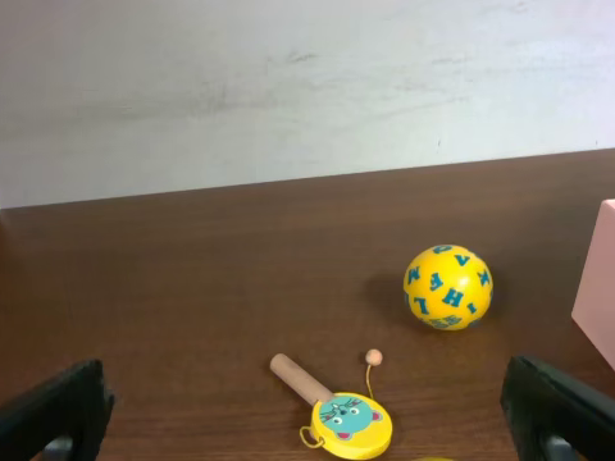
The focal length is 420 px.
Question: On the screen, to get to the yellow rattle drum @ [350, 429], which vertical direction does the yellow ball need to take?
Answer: down

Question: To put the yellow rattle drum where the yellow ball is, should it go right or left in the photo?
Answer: right

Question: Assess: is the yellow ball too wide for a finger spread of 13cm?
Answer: no

